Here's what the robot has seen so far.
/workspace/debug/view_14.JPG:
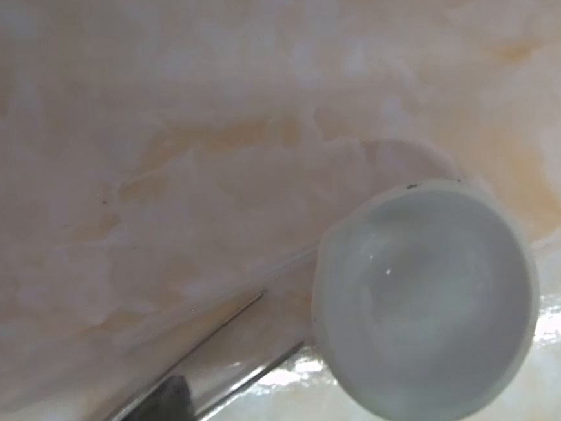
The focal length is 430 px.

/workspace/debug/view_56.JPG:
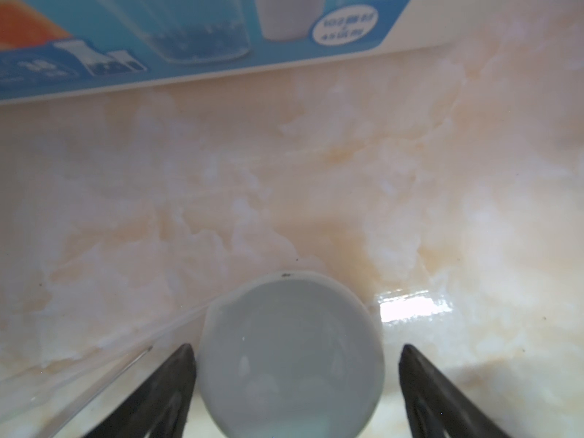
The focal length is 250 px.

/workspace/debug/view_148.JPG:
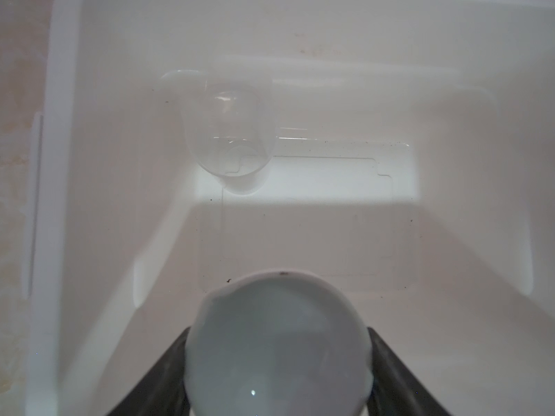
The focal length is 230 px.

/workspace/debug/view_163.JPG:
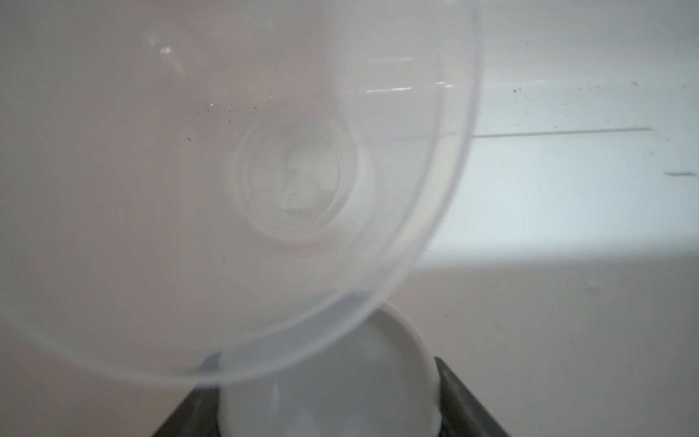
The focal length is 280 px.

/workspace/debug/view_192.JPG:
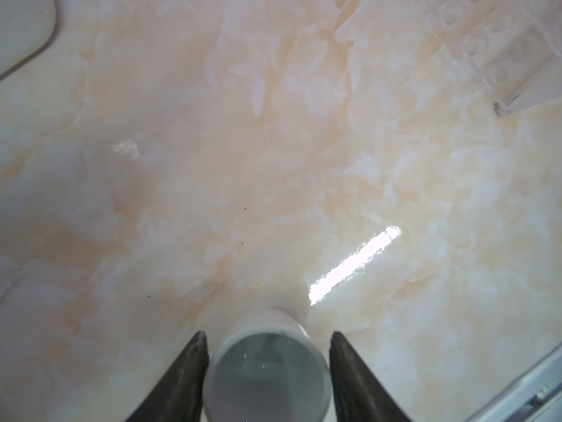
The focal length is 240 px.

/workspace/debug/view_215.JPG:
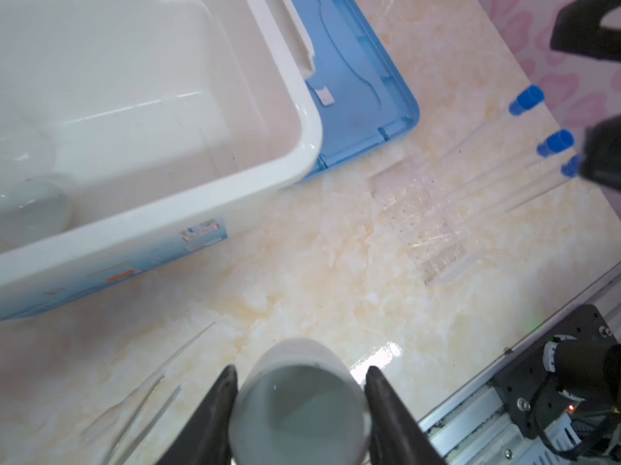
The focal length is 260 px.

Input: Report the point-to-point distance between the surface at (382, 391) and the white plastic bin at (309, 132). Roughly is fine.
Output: 127 millimeters
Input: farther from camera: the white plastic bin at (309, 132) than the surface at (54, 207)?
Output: No
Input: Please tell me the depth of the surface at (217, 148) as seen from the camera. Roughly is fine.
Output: 319 millimeters
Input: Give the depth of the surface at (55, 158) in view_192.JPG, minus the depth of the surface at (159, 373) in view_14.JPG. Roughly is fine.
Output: -48 millimeters
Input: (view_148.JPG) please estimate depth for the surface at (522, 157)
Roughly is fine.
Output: 186 millimeters
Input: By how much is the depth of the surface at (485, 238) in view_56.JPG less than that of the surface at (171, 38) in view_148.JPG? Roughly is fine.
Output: 44 millimeters
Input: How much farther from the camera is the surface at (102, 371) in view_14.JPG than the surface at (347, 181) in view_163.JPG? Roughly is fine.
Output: 29 millimeters
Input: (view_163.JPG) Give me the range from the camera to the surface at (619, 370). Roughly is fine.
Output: 144 millimeters
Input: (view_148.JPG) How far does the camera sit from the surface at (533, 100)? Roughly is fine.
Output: 179 millimeters
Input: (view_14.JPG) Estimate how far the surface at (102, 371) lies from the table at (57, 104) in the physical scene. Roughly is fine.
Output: 78 millimeters
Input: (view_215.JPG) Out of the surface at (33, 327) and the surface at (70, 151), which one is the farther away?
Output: The surface at (70, 151)
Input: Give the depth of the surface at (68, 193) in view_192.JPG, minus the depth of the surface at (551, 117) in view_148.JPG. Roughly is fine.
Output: -60 millimeters
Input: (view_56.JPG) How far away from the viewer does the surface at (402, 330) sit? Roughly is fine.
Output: 108 millimeters
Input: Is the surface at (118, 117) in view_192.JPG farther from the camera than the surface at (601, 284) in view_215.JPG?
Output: No
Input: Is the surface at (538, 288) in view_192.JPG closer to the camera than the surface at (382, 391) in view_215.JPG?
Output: No
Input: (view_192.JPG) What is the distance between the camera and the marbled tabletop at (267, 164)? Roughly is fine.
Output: 120 millimeters
